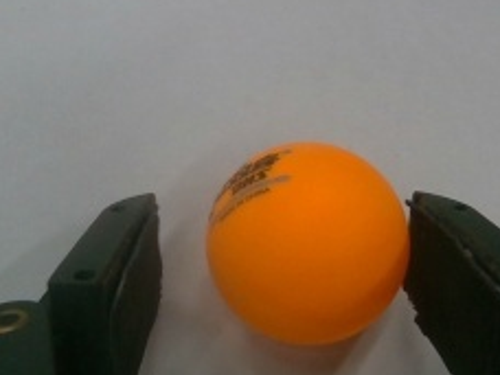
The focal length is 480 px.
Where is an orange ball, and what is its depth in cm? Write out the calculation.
Pixel: (310, 244)
Edges: (237, 173), (378, 314)
Size in pixels = √((378 - 237)² + (314 - 173)²) = 199 px
Real size ≈ 3.2 cm
Depth = focal length × real size / size in pixels = 480 × 3.2 / 199 = 7.7 cm
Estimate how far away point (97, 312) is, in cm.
6.1
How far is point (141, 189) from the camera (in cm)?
12.3
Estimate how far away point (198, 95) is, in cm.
14.0
